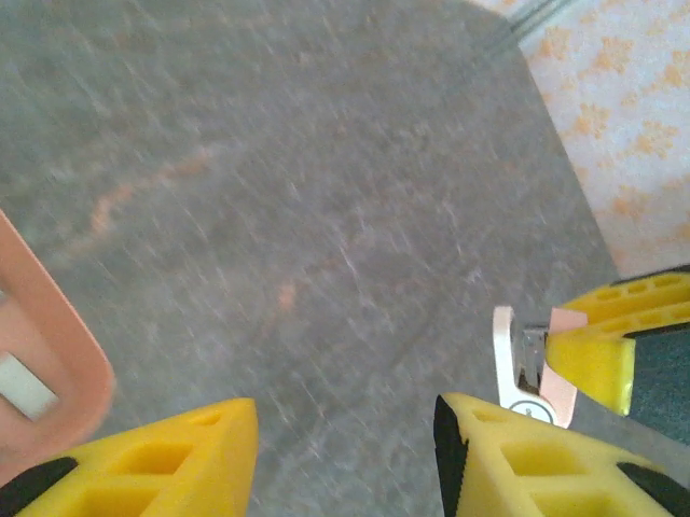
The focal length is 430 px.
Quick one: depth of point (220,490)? 0.070 meters.
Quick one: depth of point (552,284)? 0.486 meters.
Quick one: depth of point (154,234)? 0.232 meters.
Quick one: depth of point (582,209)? 0.612 meters.
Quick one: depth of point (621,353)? 0.166 meters.
